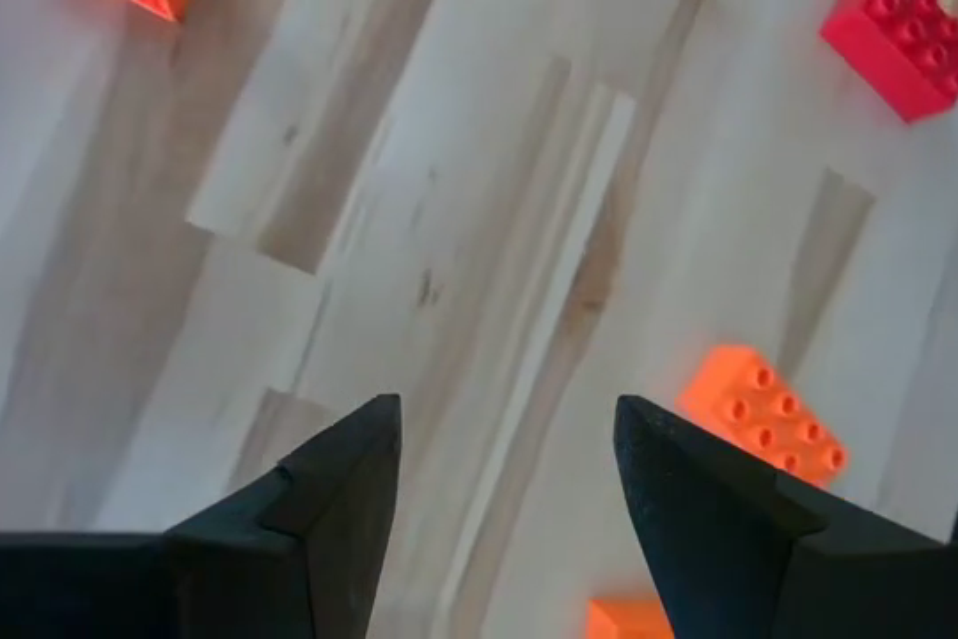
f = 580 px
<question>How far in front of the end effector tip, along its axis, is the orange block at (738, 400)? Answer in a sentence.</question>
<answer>Along the tool axis, the orange block at (738, 400) sits beyond the tool tip by 3.7 inches.</answer>
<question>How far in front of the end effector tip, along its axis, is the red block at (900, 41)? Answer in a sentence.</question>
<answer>Along the tool axis, the red block at (900, 41) sits beyond the tool tip by 6.5 inches.</answer>
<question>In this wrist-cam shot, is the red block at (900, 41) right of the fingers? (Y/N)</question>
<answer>Y</answer>
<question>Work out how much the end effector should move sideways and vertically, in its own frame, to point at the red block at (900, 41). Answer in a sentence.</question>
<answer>The alignment correction needed for the red block at (900, 41) in the tool frame is 6.7 inches right and 3.4 inches up.</answer>
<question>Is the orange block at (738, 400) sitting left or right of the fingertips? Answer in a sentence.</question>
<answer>With the gripper as reference, the orange block at (738, 400) sits to the right.</answer>
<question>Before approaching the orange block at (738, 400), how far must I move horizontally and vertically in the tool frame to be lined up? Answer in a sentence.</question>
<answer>Aligning the claw with the orange block at (738, 400) in the end effector's frame takes 3.6 inches right and 1.7 inches down.</answer>
